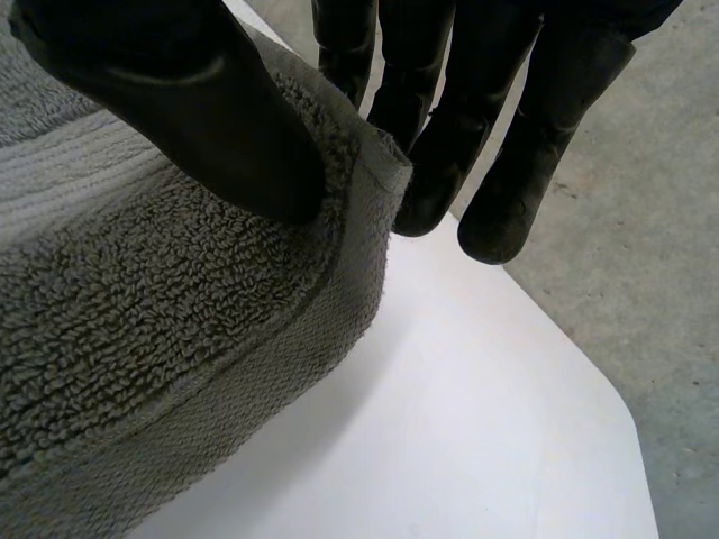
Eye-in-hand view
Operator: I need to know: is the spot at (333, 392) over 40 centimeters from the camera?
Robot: No.
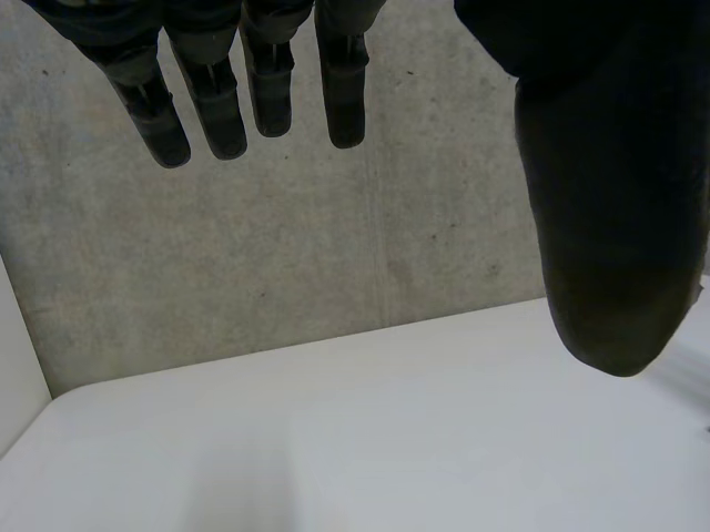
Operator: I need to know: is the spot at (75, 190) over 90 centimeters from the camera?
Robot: No.
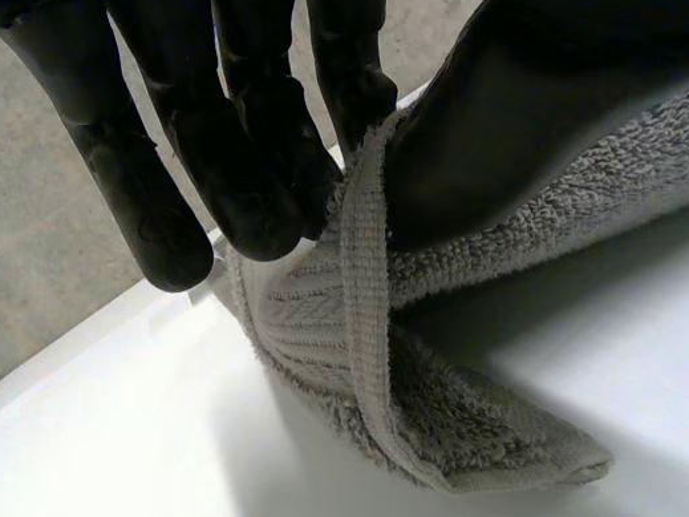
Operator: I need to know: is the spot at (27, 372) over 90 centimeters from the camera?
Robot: No.
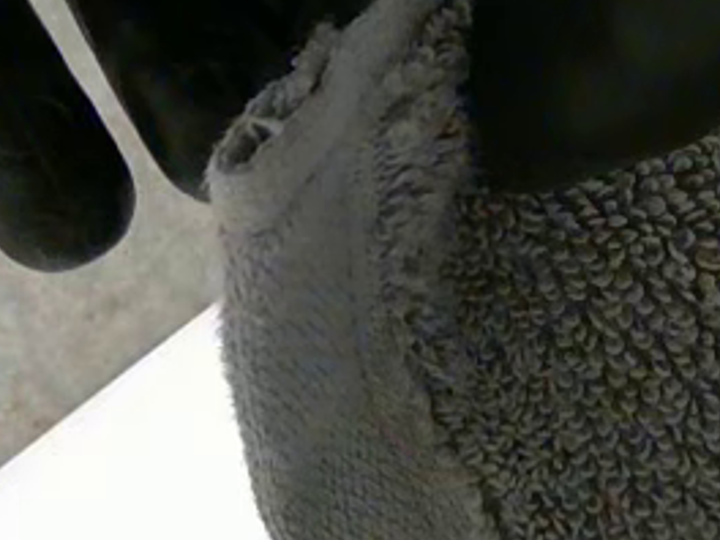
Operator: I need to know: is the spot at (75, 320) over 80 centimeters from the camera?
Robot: No.
